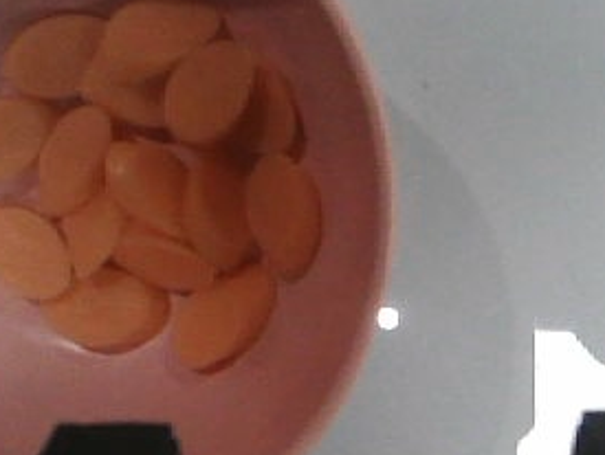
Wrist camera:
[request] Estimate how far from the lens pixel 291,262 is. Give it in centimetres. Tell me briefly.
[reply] The z-distance from the camera to pixel 291,262 is 23 cm.
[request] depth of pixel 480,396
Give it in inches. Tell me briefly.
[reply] Along the camera's viewing axis, pixel 480,396 is 10 in out.
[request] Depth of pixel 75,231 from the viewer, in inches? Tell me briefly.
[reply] In this image, the depth of pixel 75,231 is roughly 10 in.
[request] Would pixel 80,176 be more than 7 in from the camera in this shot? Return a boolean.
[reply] true
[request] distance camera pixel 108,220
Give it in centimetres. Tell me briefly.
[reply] Along the camera's viewing axis, pixel 108,220 is 24 cm out.
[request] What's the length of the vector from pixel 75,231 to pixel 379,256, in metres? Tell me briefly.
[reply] Going straight from pixel 75,231 to pixel 379,256 covers 0.08 m.
